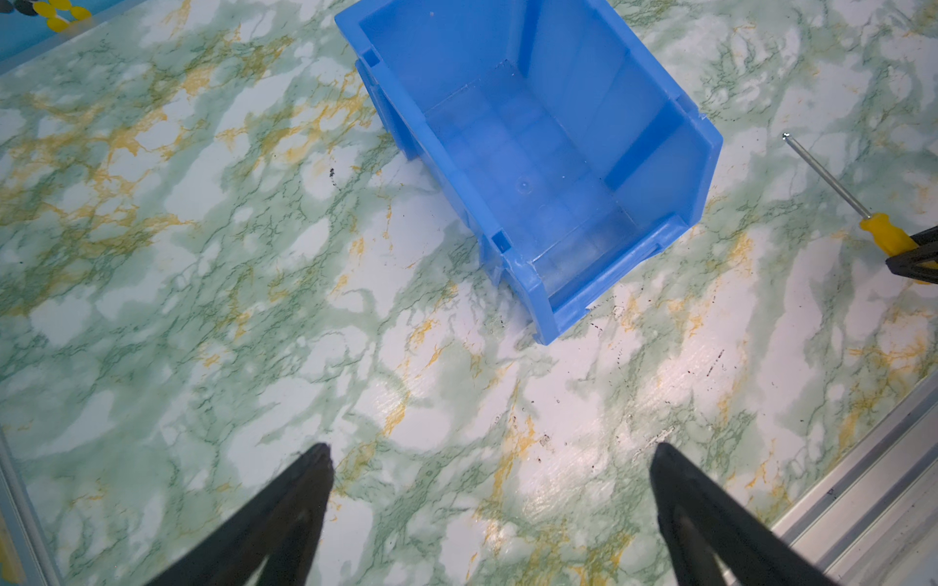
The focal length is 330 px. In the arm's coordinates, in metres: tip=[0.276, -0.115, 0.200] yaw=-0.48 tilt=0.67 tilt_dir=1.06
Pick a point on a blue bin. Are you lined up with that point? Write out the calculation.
Blue bin: at (533, 153)
Going straight down, the gripper lands at: (470, 392)
Gap right in the picture ≈ 0.061 m
Gap up in the picture ≈ 0.204 m
Picture right, in the arm's axes = (cos(yaw), sin(yaw)) = (cos(-0.48), sin(-0.48)) = (0.887, -0.462)
Picture up, in the arm's axes = (-sin(yaw), cos(yaw)) = (0.462, 0.887)
Move = gap right × picture right + gap up × picture up = 0.061 × (0.887, -0.462) + 0.204 × (0.462, 0.887) = (0.148, 0.153) m
Target = tip + move = (0.276, -0.115) + (0.148, 0.153) = (0.424, 0.038) m
Length of the move = √(0.148² + 0.153²) = 0.213 m
Lined up (within 0.02 m)? 0.213 ≥ 0.02, so no
